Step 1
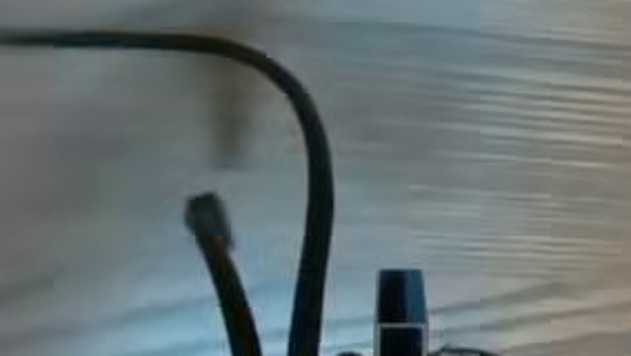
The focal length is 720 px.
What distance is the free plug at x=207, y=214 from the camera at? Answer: approx. 25.0 centimetres
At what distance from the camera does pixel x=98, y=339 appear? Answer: approx. 26.2 centimetres
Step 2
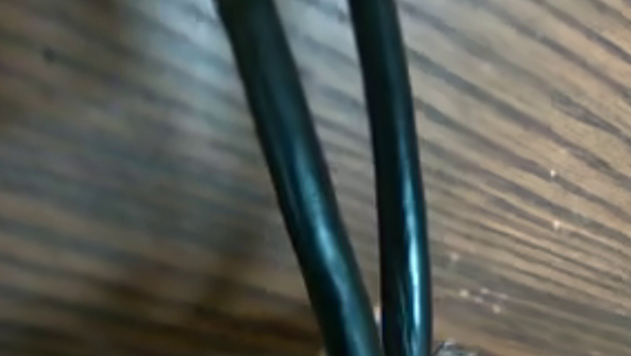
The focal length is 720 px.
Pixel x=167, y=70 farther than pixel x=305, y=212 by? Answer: approx. 2.8 centimetres
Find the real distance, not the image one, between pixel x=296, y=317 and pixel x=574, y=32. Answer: approx. 6.0 centimetres
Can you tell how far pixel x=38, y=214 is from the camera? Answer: approx. 9.0 centimetres
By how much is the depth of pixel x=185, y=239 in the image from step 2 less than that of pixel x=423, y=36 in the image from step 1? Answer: 13.8 centimetres
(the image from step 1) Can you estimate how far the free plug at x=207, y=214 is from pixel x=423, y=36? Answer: approx. 9.3 centimetres
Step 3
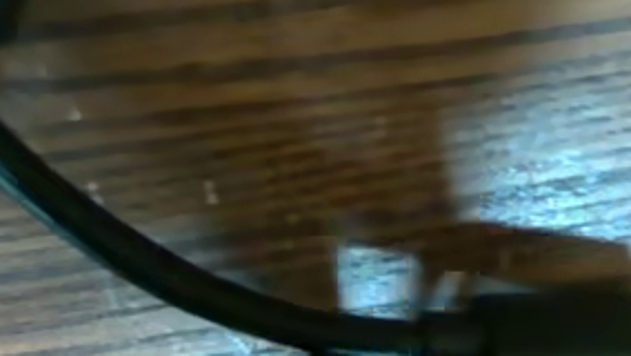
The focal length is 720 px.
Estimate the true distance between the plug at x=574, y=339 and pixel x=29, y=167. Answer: approx. 6.4 centimetres
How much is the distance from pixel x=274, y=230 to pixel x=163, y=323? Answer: approx. 2.1 centimetres
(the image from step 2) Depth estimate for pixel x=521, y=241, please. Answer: approx. 11.6 centimetres
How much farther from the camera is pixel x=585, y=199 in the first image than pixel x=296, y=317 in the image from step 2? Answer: 15.0 centimetres
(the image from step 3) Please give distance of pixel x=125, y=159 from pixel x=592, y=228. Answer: approx. 5.4 centimetres
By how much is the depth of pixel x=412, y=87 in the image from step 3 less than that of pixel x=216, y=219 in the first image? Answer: 17.5 centimetres
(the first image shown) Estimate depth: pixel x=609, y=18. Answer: approx. 23.6 centimetres
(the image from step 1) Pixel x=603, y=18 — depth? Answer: approx. 23.6 centimetres
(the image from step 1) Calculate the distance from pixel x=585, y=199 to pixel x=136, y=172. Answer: approx. 15.7 centimetres
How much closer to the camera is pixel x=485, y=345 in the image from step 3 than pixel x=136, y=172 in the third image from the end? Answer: 15.9 centimetres
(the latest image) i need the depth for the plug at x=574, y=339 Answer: approx. 8.4 centimetres
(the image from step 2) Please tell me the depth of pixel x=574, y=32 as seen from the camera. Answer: approx. 10.8 centimetres
